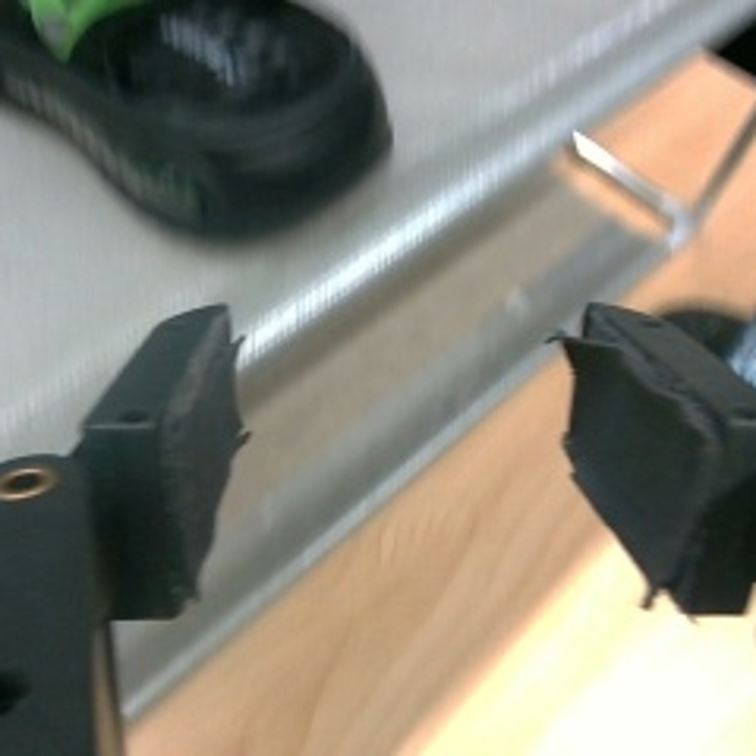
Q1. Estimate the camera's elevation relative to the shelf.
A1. 12.9 cm

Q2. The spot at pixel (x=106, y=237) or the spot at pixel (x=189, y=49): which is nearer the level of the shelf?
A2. the spot at pixel (x=106, y=237)

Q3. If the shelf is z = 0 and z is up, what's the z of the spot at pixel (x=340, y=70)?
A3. 2.5 cm

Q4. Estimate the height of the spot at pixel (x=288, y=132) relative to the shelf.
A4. 2.3 cm

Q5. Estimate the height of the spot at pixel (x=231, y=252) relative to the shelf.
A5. 0.0 cm

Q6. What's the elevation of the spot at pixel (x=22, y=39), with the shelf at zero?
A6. 2.0 cm

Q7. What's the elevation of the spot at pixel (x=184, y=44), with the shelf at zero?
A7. 2.9 cm

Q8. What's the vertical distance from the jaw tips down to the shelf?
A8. 4.0 cm

